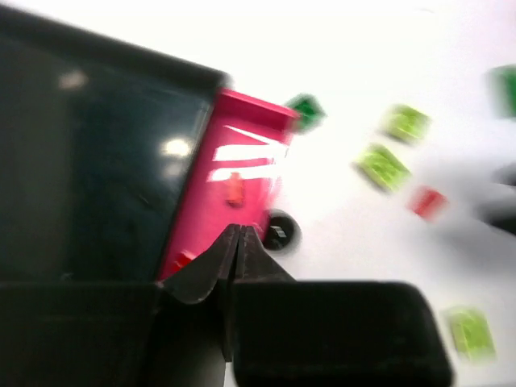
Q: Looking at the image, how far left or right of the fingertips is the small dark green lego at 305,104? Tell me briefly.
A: 7.0cm to the right to line up with the small dark green lego at 305,104.
